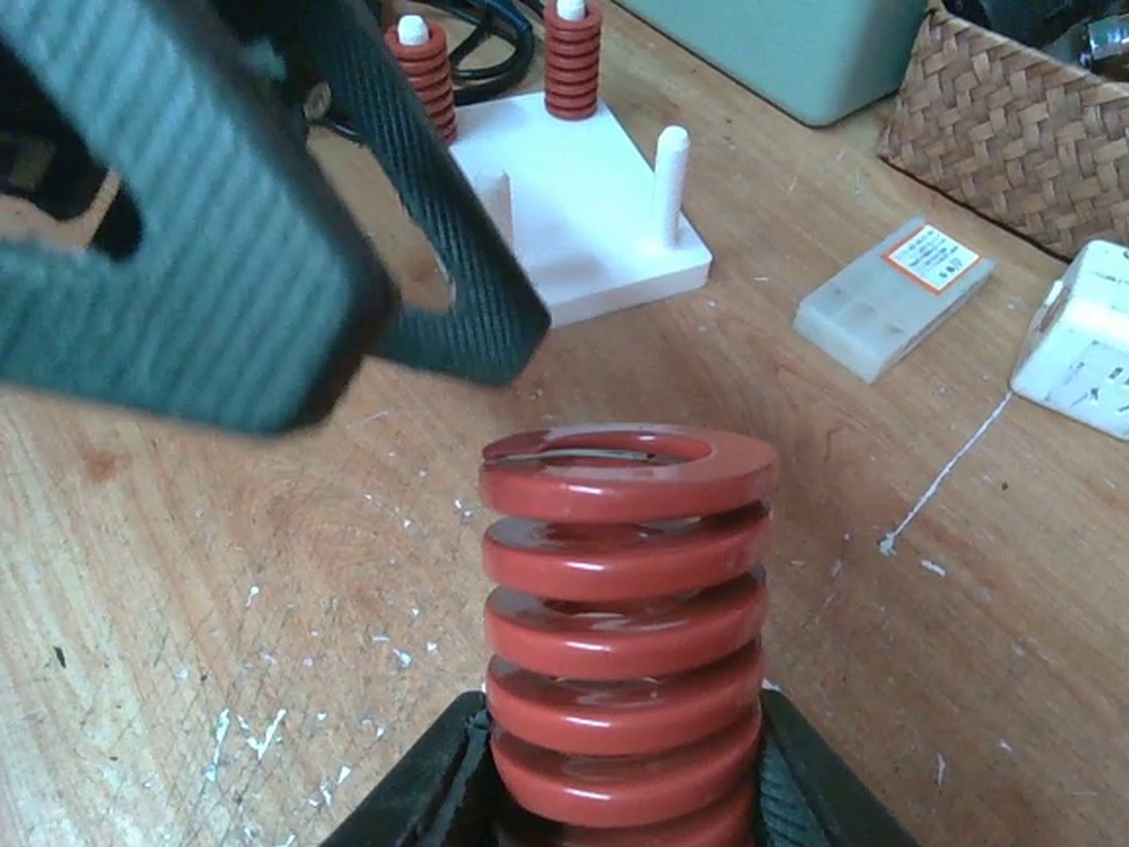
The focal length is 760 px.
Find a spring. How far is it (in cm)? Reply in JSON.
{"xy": [623, 587], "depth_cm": 6.4}
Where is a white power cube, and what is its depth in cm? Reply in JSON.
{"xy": [1120, 337], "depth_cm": 29.7}
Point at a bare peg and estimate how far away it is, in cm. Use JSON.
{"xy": [672, 180], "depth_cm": 32.9}
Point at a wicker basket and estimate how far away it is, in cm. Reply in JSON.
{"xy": [1067, 118], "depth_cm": 34.9}
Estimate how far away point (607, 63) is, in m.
0.48
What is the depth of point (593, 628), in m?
0.07
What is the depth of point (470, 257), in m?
0.12
